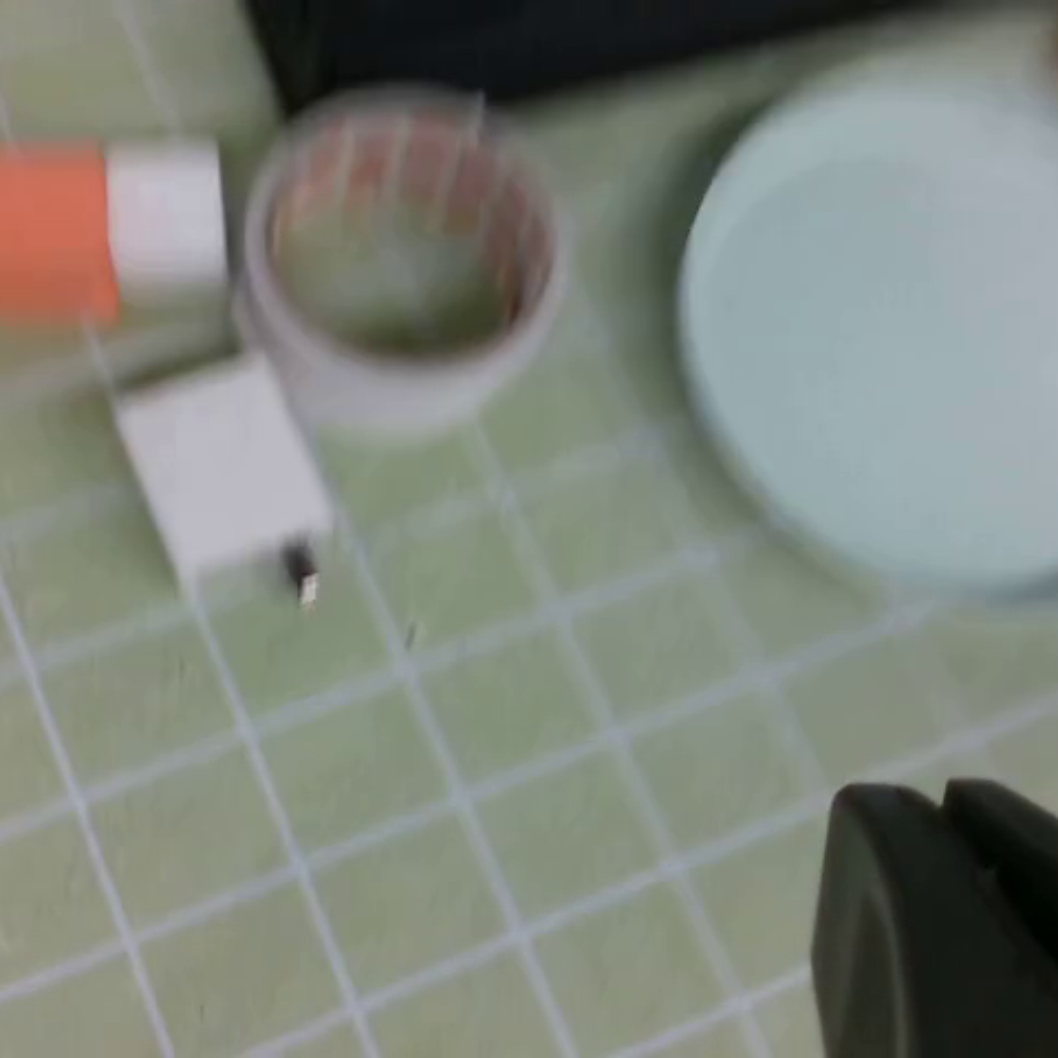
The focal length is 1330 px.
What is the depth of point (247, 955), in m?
0.36
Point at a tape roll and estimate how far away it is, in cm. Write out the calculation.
Location: (364, 153)
Edge pixels: (242, 243), (564, 280)
Apparent size = sqrt((564 - 242)**2 + (280 - 243)**2) = 324 px
True size ~ 9.4 cm
Depth = focal length * true size / apparent size = 1330 * 9.4 / 324 = 38.6 cm
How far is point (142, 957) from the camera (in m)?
0.35
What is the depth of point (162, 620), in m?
0.38
